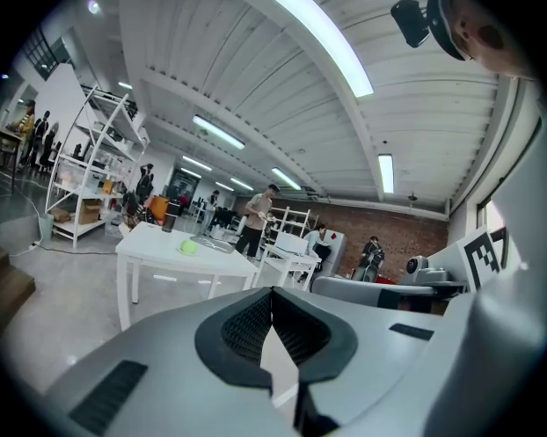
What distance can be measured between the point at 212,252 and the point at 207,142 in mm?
4163

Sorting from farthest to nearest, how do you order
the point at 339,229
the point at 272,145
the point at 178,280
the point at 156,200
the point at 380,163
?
the point at 339,229 > the point at 272,145 > the point at 156,200 > the point at 380,163 > the point at 178,280

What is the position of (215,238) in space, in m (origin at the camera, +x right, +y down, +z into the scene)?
(-1.905, 0.671, 4.159)

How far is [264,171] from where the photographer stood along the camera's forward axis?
15.682 ft

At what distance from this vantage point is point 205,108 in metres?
1.854

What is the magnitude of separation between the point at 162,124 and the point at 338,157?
4828 millimetres

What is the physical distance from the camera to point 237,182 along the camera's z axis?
588.5 cm

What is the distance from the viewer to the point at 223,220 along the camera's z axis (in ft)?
19.391

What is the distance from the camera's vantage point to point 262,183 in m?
5.812

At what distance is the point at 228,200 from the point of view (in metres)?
6.558

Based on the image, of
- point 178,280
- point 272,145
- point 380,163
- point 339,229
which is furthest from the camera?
point 339,229

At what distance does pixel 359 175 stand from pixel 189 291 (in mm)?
3964

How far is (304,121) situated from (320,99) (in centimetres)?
53.4

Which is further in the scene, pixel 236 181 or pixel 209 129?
pixel 236 181

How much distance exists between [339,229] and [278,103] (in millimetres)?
3664

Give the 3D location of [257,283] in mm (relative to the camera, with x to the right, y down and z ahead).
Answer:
(-294, 1191, 2269)

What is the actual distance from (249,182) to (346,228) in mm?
4556

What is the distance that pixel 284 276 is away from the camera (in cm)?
168.7

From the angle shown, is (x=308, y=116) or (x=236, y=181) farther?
(x=236, y=181)

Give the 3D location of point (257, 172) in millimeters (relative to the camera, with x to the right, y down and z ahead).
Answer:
(-626, -1773, 4962)

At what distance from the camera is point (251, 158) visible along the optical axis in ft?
13.156

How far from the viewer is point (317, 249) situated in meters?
3.329

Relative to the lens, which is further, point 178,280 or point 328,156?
point 328,156
